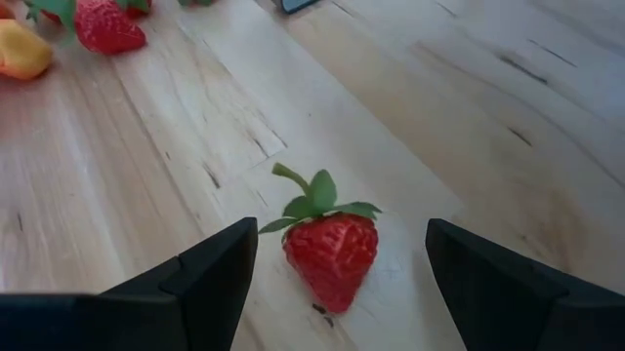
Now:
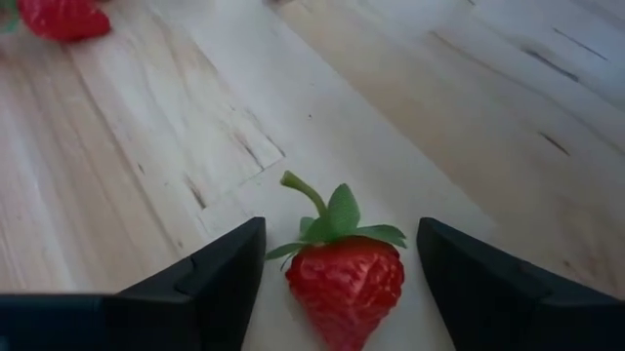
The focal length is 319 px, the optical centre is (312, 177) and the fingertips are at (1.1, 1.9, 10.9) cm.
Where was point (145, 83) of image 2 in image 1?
[173, 87]
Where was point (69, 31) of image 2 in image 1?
[113, 45]
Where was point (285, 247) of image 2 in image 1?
[282, 219]
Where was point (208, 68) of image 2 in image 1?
[225, 75]
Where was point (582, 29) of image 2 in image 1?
[553, 40]
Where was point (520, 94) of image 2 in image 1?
[495, 95]
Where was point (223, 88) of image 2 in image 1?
[237, 91]
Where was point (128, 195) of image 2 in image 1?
[157, 177]
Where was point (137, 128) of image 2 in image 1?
[165, 123]
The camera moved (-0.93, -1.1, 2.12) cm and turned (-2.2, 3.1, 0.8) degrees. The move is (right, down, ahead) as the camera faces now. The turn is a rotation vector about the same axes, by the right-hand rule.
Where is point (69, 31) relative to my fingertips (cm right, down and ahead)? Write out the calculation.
In image 1: (113, 45)
Lens distortion: small
With the camera's turn undone = (113, 45) rotated by (2.2, -3.1, -0.8) degrees = (82, 28)
Shift in x = 82 - 69 = 13 px
Pixels from centre = 82 - 312 = -230 px
Depth = (focal length · move right - pixels from centre · move ahead) / shift = (319 · (-0.93) - (-230) · 2.12) / 13 = (-296.67 - (-487.6)) / 13 = 190.93 / 13 = 14.7 cm
Right of the camera = (x - centre x) · depth / focal length = (69 - 312) · 14.7 / 319 = -11.2 cm
Down from the camera = (y - centre y) · depth / focal length = (31 - 177) · 14.7 / 319 = -6.7 cm
Offset = (right, down, depth) - fingertips = (-11.2, -6.7, 14.7) - (1.1, 1.9, 10.9) = (-12.3, -8.6, 3.8) cm
Between the fingers? no
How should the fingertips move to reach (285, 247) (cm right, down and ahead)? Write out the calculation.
In image 1: (282, 219)
Lens distortion: small
With the camera's turn undone = (282, 219) rotated by (2.2, -3.1, -0.8) degrees = (265, 207)
Shift in y = 207 - 247 = -40 px
Pixels from centre = 207 - 177 = 30 px
Depth = (focal length · move down - pixels from centre · move ahead) / shift = (319 · (-1.1) - 30 · 2.12) / (-40) = (-350.9 - 63.6) / (-40) = -414.5 / (-40) = 10.4 cm
Right of the camera = (x - centre x) · depth / focal length = (285 - 312) · 10.4 / 319 = -0.9 cm
Down from the camera = (y - centre y) · depth / focal length = (247 - 177) · 10.4 / 319 = 2.3 cm
Offset = (right, down, depth) - fingertips = (-0.9, 2.3, 10.4) - (1.1, 1.9, 10.9) = (-2.0, 0.4, -0.5) cm
Between the fingers? yes
